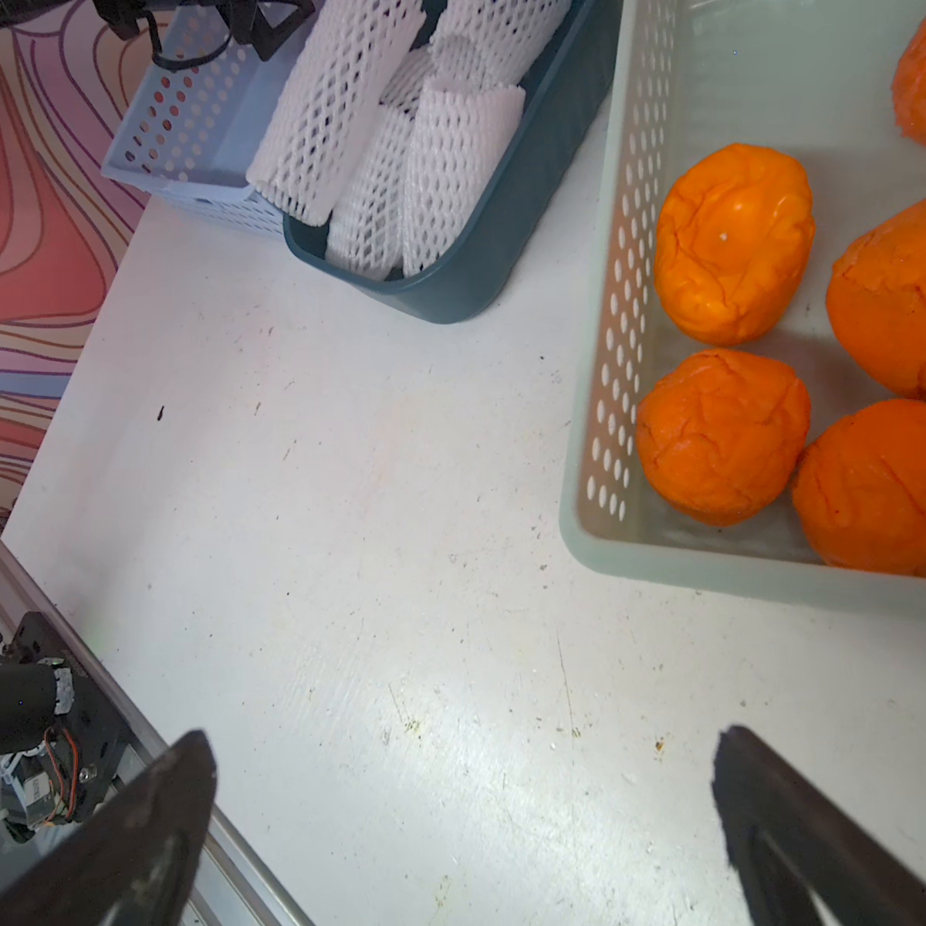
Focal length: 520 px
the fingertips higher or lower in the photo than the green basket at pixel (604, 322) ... Lower.
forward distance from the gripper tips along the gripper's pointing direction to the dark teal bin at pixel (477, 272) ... 250 mm.
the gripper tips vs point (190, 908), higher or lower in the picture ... Higher.
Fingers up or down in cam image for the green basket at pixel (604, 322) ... Up.
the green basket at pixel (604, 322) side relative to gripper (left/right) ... Right.
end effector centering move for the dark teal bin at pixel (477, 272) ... 2 mm to the right, then 46 mm up.
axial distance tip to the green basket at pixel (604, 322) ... 149 mm.
